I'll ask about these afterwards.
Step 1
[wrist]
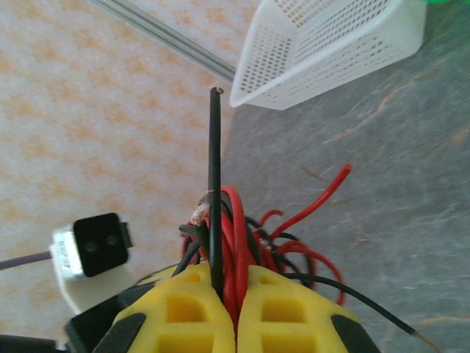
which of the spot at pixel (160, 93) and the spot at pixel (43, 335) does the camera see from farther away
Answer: the spot at pixel (160, 93)
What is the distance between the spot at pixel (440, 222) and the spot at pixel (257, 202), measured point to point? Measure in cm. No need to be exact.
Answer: 32cm
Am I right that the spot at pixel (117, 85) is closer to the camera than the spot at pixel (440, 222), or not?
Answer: no
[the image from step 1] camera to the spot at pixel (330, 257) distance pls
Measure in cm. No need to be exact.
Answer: 37cm
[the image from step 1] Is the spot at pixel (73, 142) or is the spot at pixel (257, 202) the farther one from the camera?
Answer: the spot at pixel (73, 142)
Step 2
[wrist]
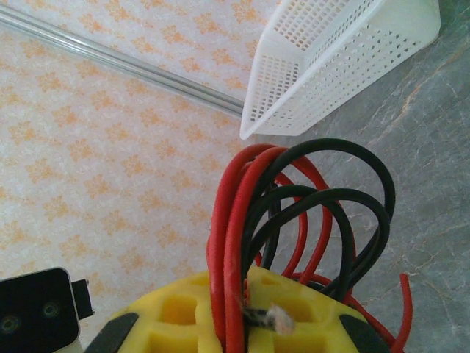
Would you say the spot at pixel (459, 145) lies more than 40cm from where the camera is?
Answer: no
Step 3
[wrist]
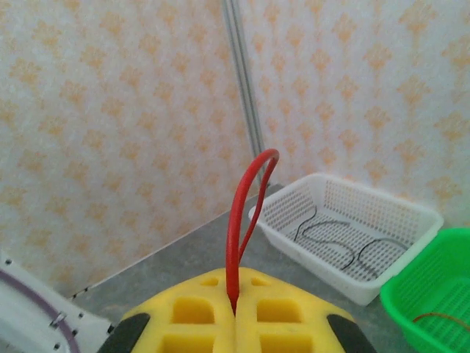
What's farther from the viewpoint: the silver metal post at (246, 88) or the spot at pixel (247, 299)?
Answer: the silver metal post at (246, 88)
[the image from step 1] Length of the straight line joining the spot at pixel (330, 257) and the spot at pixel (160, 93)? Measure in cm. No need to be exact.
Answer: 61cm
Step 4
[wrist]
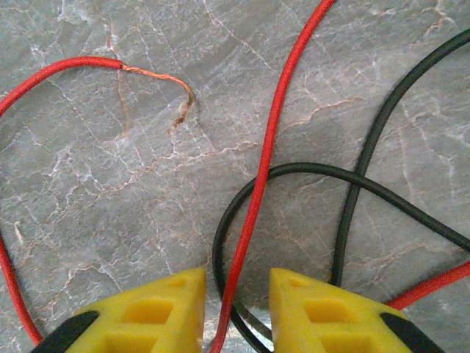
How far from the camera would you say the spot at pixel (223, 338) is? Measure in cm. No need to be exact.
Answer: 10cm
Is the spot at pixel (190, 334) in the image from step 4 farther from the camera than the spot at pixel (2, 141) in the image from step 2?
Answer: no
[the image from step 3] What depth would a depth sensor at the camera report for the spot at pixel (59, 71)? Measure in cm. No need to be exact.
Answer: 65cm
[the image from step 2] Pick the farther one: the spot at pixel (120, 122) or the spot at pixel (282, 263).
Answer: the spot at pixel (120, 122)
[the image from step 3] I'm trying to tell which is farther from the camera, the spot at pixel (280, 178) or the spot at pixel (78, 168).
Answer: the spot at pixel (280, 178)
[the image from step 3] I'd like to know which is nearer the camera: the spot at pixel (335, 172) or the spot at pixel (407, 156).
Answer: the spot at pixel (407, 156)
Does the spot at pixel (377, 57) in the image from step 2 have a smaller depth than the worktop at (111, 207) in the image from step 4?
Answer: no
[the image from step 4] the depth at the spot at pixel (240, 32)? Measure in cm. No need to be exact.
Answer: 10cm
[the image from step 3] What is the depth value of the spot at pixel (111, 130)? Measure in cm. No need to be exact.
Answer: 74cm
